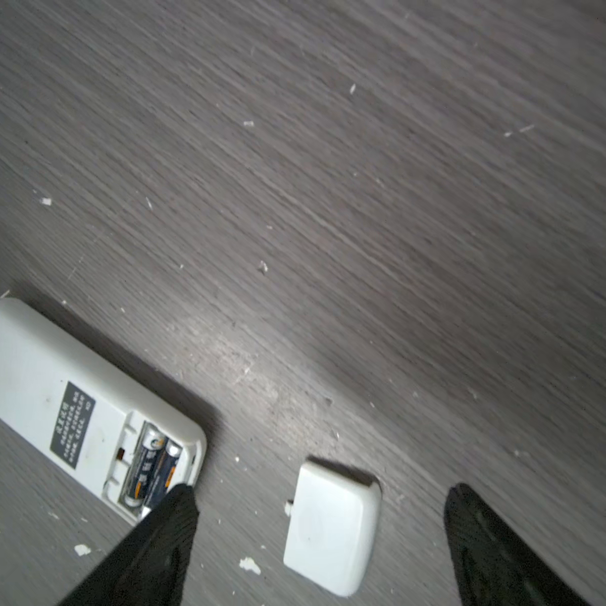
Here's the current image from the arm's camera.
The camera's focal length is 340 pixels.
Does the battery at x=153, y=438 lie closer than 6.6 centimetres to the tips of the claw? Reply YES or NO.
NO

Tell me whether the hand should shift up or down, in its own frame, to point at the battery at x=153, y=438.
down

